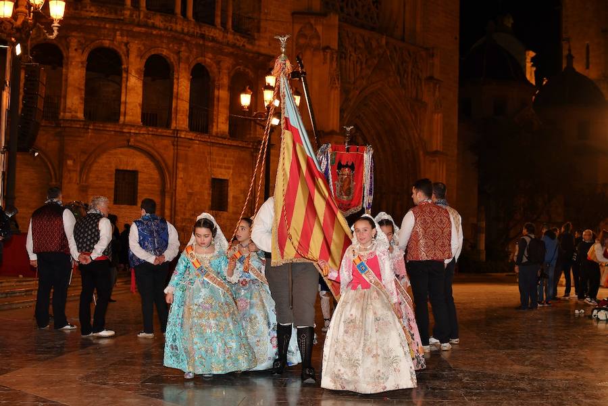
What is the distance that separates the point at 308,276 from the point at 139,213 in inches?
833

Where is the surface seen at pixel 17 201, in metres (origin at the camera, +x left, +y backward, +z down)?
(9.34, -26.98, -0.06)

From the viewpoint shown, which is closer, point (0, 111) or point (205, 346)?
point (205, 346)

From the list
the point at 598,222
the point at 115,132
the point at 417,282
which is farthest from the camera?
the point at 598,222

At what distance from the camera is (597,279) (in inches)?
731

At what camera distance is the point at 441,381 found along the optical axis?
312 inches

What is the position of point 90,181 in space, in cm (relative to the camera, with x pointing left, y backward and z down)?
(716, -2773, -74)

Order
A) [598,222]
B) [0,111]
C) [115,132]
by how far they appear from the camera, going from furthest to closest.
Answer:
[598,222] > [115,132] > [0,111]

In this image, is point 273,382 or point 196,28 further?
point 196,28

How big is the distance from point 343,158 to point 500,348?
22.1 ft

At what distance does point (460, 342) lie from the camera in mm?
11023

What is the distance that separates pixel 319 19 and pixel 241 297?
79.6ft

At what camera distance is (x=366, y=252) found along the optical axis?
769cm

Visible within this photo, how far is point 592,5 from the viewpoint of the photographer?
58.7m

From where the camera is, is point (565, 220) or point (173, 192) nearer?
point (173, 192)

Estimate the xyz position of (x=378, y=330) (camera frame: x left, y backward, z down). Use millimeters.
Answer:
(-660, -7324, 1126)

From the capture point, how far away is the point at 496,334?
474 inches

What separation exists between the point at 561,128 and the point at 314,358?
49806 mm

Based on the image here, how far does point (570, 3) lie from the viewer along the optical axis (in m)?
59.7

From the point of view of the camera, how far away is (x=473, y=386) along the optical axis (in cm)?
768

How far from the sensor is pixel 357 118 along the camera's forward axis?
35562mm

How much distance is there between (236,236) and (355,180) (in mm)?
7379

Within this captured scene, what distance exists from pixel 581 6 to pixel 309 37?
34814 millimetres
